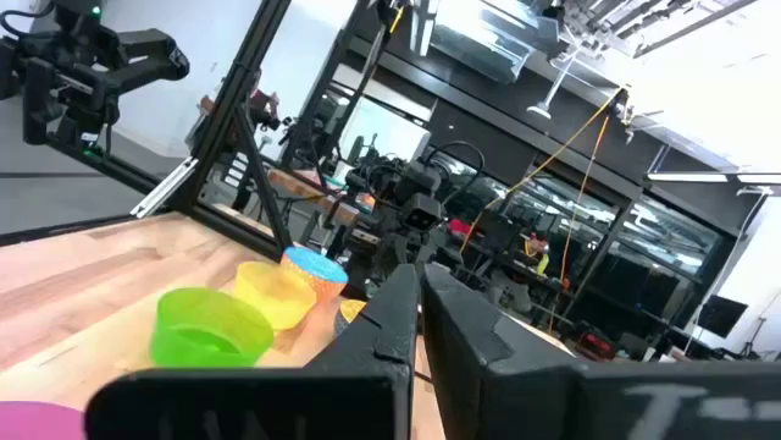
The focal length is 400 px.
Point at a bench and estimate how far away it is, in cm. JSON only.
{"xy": [73, 264], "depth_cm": 43.8}
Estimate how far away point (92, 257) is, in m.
0.47
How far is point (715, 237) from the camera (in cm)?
434.4
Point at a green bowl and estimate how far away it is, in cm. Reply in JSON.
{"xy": [209, 329], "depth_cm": 44.3}
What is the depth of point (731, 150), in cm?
397.1
